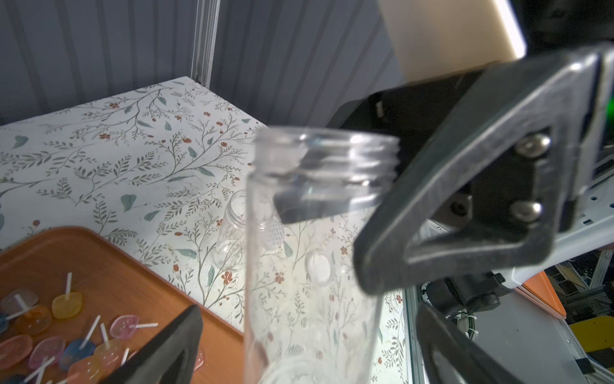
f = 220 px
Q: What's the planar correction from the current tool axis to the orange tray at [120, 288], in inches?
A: Left by 8.5 in; down by 4.7 in.
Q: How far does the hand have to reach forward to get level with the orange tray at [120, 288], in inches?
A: 4.5 in.
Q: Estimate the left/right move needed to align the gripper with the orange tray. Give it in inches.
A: Left by 8.5 in.
